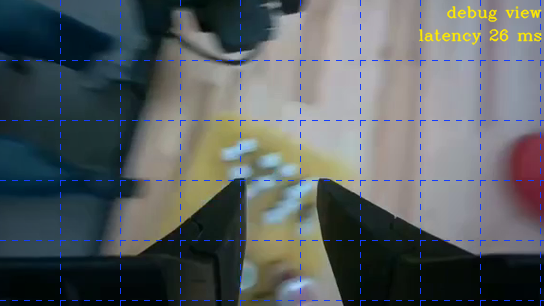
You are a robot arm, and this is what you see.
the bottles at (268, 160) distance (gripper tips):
316 mm
